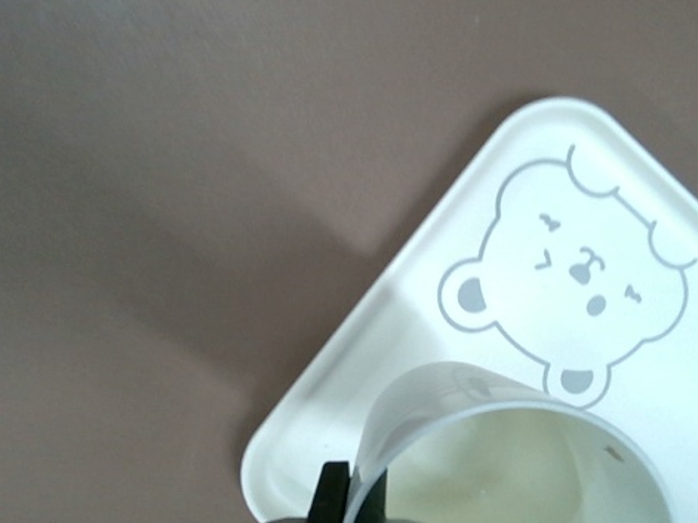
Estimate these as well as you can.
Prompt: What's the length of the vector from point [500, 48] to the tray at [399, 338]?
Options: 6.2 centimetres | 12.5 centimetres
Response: 12.5 centimetres

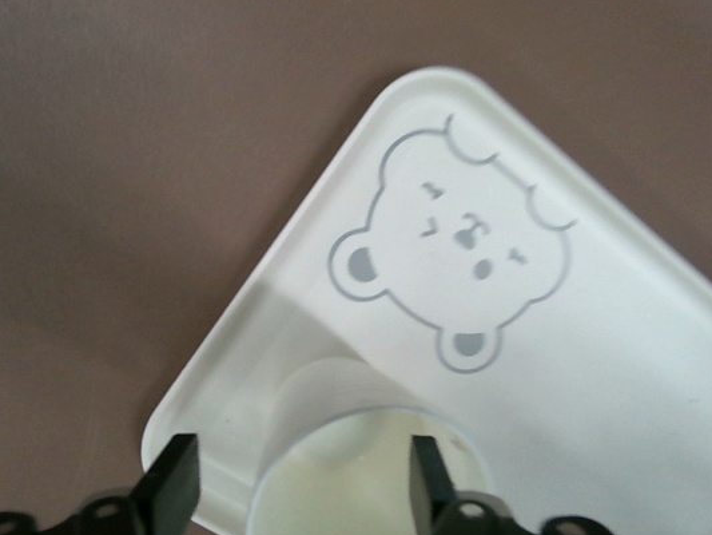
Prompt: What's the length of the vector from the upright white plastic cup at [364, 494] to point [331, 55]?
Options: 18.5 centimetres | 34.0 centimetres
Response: 18.5 centimetres

